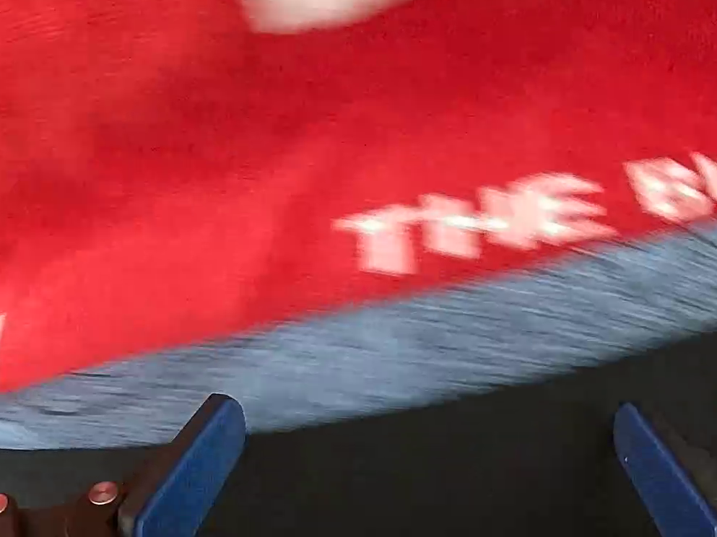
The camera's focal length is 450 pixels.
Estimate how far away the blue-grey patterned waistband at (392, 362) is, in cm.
13.0
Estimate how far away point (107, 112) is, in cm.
13.5
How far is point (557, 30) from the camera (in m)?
0.153
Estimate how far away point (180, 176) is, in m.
0.171
